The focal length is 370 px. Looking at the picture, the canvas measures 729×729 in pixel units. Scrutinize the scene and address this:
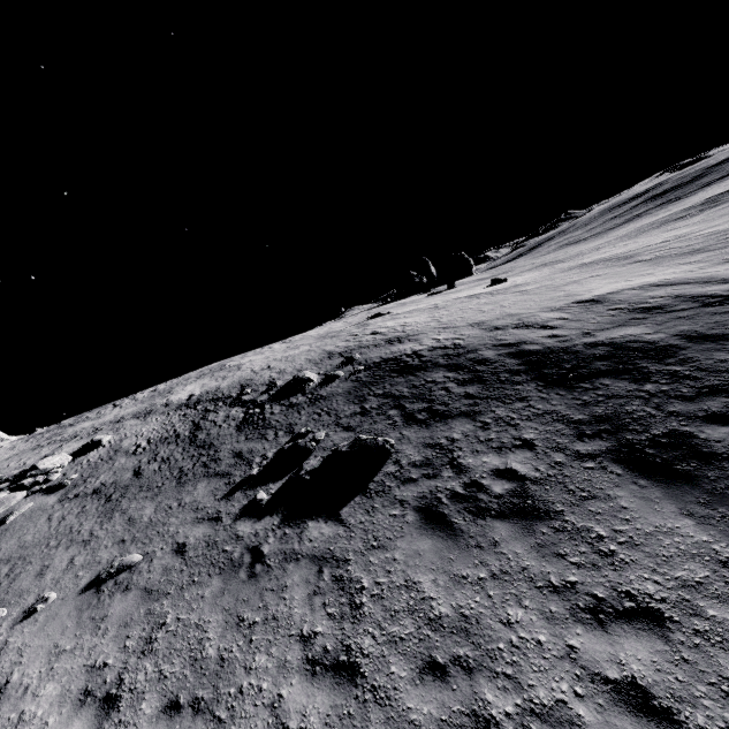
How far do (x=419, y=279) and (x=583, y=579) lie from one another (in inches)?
1621

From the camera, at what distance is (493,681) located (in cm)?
468

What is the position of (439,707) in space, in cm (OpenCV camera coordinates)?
(94, 432, 462)

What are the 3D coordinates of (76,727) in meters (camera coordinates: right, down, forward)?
(-4.60, 5.80, 5.87)

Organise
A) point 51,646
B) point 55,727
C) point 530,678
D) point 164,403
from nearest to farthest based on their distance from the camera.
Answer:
point 530,678
point 55,727
point 51,646
point 164,403

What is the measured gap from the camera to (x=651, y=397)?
8.69 meters

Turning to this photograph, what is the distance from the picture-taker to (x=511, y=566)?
608 cm

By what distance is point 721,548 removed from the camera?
521 cm

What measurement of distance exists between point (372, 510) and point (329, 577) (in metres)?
1.76

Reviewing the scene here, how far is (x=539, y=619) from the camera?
17.0ft

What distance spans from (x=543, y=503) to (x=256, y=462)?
8.87m

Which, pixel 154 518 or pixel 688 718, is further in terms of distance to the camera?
pixel 154 518

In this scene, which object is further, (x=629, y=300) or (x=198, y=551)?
(x=629, y=300)

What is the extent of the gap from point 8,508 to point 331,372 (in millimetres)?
13546

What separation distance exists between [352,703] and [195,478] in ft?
30.8

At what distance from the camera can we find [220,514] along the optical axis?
33.6 ft

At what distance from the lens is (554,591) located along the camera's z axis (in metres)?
5.46

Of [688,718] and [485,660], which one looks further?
[485,660]

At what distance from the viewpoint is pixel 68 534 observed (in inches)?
446

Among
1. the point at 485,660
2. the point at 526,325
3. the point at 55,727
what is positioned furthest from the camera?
the point at 526,325

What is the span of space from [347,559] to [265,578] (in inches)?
70.1

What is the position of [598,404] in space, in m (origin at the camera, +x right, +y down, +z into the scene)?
(5.86, 1.02, 9.23)

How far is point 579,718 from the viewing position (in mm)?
4078
